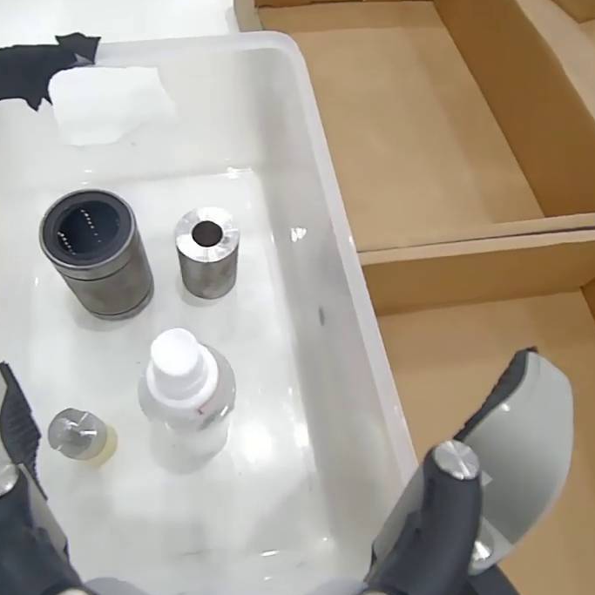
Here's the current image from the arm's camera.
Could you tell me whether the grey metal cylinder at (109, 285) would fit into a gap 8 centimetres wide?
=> Yes
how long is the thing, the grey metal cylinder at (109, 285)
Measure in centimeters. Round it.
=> 8 centimetres
